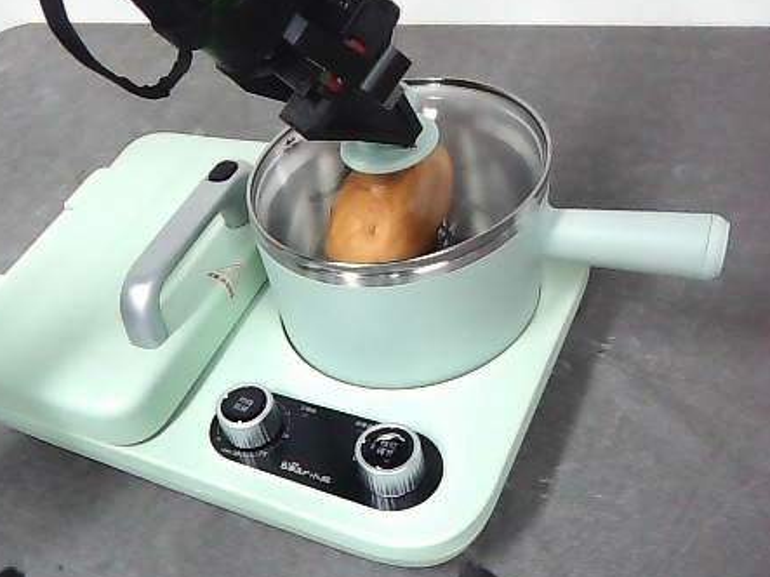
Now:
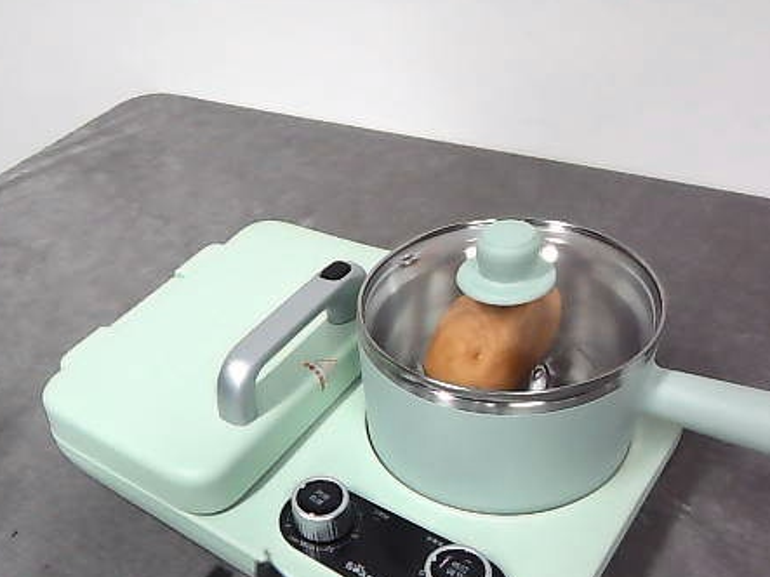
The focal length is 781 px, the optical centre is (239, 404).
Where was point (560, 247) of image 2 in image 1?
[438, 103]
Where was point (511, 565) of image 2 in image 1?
[439, 433]
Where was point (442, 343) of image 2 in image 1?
[338, 223]
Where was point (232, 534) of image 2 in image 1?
[165, 458]
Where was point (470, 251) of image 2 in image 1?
hidden
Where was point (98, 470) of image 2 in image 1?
[20, 421]
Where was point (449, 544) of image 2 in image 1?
[376, 425]
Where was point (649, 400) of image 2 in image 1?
[548, 242]
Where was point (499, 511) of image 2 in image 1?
[422, 383]
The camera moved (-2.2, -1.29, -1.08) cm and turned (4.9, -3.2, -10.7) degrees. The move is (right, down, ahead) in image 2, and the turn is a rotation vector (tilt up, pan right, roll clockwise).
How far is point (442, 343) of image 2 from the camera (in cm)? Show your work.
Same point in image 1: (338, 223)
Lens distortion: small
Corrected for the turn = (338, 223) rotated by (-4.9, 3.2, 10.7) degrees = (406, 316)
Disparity in x = 406 − 442 = -36 px
Pixels from centre = 406 − 239 = 167 px
Depth = (focal length × move right − pixels from centre × move ahead) ÷ disparity = (781 × (-2.2) − 167 × (-1.08)) ÷ (-36) = (-1718.2 − (-180.36)) ÷ (-36) = -1537.84 ÷ (-36) = 42.7 cm
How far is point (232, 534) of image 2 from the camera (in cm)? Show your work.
Same point in image 1: (165, 458)
Lens distortion: small
Corrected for the turn = (165, 458) rotated by (-4.9, 3.2, 10.7) degrees = (193, 514)
Disparity in x = 193 − 232 = -39 px
Pixels from centre = 193 − 239 = -46 px
Depth = (focal length × move right − pixels from centre × move ahead) ÷ disparity = (781 × (-2.2) − (-46) × (-1.08)) ÷ (-39) = (-1718.2 − 49.68) ÷ (-39) = -1767.88 ÷ (-39) = 45.3 cm
